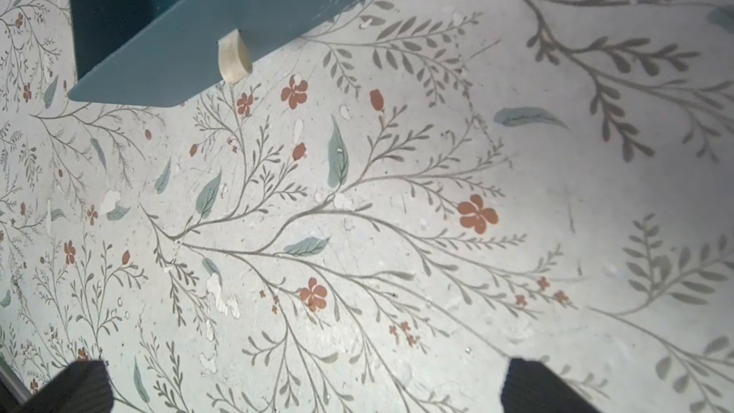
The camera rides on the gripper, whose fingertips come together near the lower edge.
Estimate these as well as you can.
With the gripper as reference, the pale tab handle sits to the left.
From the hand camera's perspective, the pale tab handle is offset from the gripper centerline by 34 millimetres up.
